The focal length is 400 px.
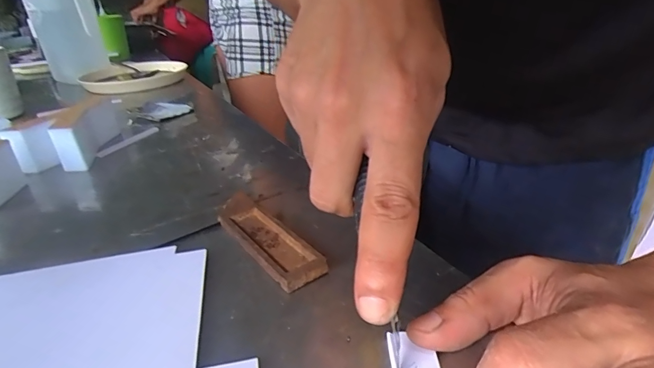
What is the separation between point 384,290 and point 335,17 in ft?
0.382

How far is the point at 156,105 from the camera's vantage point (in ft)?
1.768

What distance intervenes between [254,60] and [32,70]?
49.6 cm

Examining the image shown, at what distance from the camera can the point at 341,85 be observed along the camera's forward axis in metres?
0.158

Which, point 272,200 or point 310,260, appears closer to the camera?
point 310,260

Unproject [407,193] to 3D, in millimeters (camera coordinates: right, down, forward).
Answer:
(31, 4, 151)

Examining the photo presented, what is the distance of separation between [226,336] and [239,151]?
0.753 ft

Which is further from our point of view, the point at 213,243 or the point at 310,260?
the point at 213,243

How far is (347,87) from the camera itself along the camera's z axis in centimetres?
15.7

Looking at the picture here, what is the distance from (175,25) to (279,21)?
81.6cm

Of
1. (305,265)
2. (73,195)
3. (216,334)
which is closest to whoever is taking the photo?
(216,334)

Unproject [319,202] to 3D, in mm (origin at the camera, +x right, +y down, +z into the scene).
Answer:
(-4, 8, 182)

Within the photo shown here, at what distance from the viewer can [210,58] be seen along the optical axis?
1.732 metres

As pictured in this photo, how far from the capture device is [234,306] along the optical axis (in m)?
0.196

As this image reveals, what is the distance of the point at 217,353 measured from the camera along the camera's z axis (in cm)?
17.0

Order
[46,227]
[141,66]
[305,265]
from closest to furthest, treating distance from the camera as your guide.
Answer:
[305,265] → [46,227] → [141,66]

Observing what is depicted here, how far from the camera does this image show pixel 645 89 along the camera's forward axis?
370 millimetres

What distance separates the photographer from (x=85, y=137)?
1.276ft

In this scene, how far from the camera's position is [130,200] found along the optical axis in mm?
309

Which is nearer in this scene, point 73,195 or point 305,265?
point 305,265

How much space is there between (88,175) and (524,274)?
363 millimetres

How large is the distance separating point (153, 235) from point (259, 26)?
32.13 inches

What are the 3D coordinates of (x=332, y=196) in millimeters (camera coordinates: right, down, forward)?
(2, 6, 178)
